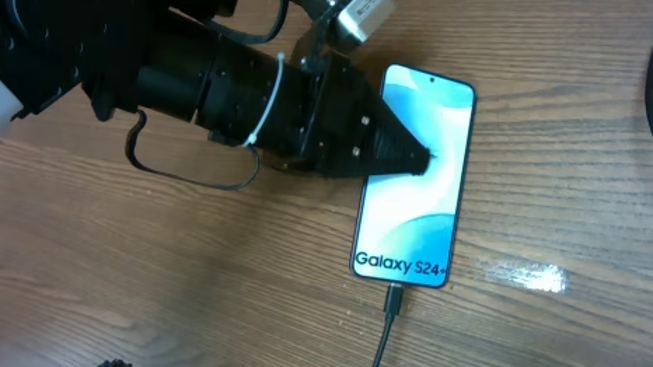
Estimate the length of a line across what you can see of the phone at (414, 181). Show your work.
Actual size ≈ 15.8 cm
Edge pixels: (397, 281), (433, 74)
Size in pixels = sqrt((433 - 397)^2 + (281 - 74)^2) = 210 px
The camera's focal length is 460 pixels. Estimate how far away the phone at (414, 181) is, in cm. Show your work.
Distance = focal length * actual size / size in pixels = 460 * 15.8 / 210 = 34.6 cm
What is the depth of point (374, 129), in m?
0.291
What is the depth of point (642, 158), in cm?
30.4
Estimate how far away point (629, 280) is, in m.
0.299
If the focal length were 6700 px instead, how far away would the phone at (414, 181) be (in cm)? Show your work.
Distance = focal length * actual size / size in pixels = 6700 * 15.8 / 210 = 504.1 cm
